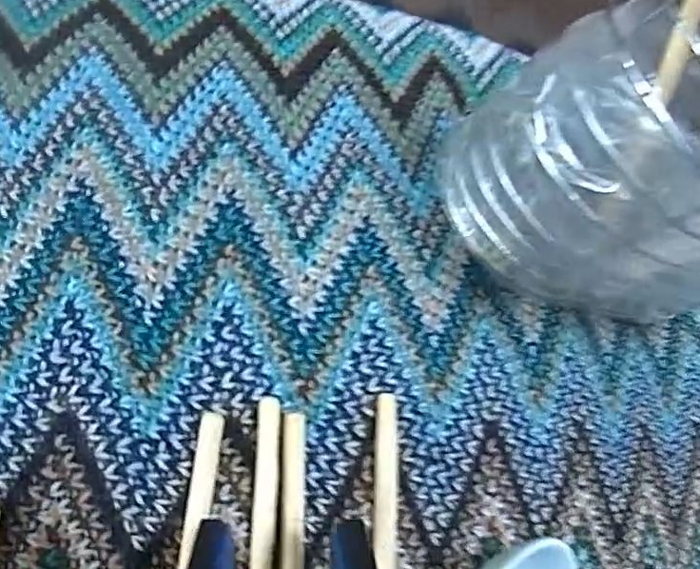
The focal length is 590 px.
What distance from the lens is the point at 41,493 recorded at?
0.117m

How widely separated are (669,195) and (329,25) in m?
0.149

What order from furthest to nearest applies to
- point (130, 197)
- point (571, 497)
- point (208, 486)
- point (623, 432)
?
point (623, 432)
point (571, 497)
point (130, 197)
point (208, 486)

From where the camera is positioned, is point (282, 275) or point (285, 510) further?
point (282, 275)

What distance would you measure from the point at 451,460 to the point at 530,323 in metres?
0.064

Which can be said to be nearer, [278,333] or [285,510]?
[285,510]

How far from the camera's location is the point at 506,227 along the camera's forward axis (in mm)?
185

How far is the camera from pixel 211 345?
5.92 inches

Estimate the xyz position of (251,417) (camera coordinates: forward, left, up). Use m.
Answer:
(0.148, 0.026, -0.034)

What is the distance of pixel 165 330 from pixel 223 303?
0.018 m

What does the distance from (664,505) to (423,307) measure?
13.4 cm

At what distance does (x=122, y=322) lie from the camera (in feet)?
0.469

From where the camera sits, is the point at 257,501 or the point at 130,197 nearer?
the point at 257,501

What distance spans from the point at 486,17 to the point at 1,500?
0.286m

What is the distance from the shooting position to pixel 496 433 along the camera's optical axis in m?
0.179

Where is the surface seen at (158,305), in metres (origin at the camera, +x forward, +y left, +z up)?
(0.149, 0.050, -0.005)

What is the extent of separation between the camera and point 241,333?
15.5 centimetres

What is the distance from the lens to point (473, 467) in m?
0.170

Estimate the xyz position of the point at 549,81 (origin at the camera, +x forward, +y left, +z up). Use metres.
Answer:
(0.157, -0.058, 0.060)

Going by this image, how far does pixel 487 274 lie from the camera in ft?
0.677

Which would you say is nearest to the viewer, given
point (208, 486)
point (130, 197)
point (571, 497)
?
point (208, 486)

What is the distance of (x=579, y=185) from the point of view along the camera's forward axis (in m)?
0.156

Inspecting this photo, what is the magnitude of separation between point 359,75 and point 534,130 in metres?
0.084
